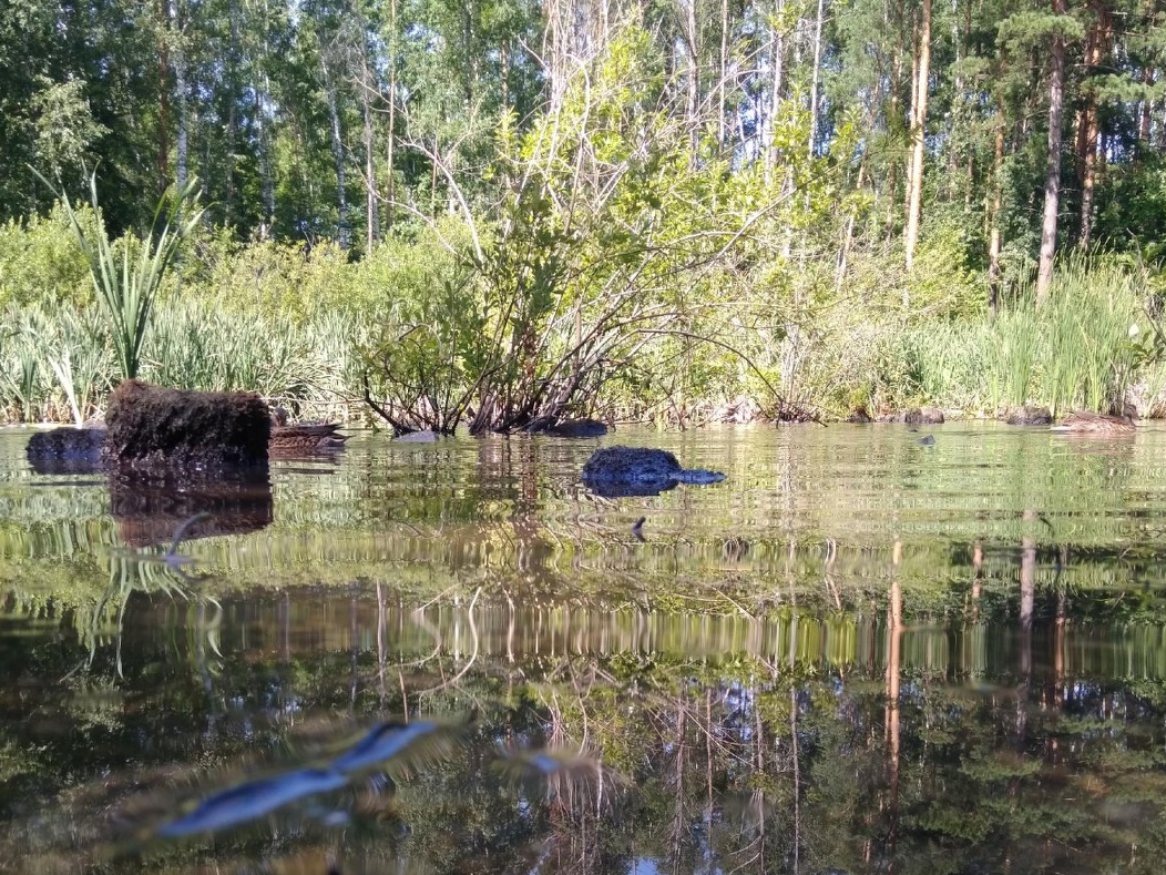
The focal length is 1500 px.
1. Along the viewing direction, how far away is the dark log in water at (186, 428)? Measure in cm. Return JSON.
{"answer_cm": 322.2}
